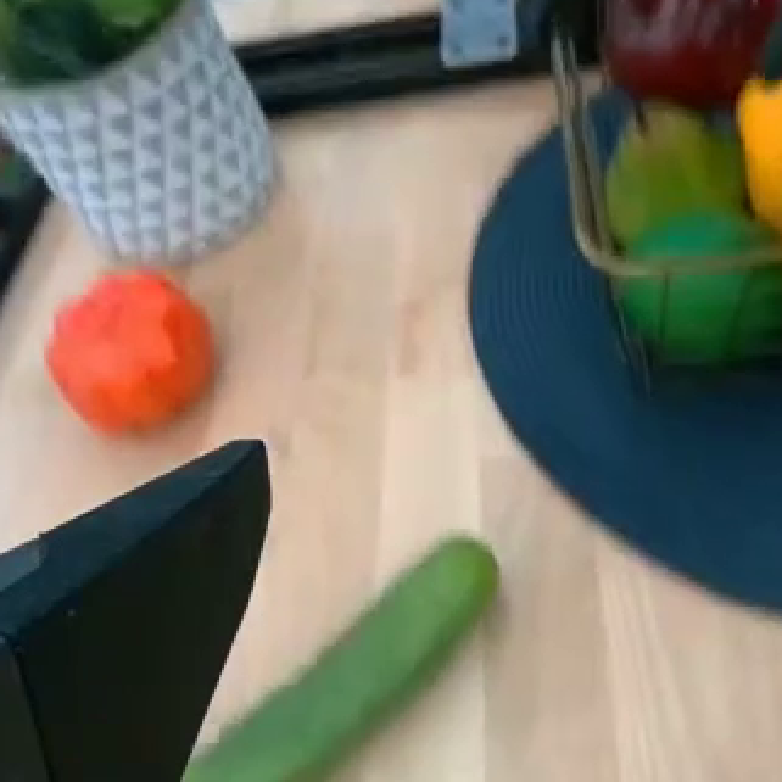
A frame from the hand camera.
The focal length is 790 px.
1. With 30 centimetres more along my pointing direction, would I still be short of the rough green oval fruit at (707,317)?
nope
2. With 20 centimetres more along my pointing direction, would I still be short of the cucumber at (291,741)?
nope
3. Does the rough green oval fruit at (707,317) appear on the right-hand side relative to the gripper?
yep
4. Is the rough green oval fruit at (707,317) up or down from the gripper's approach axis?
down
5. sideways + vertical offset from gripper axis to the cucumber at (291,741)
left 3.0 inches and down 6.4 inches
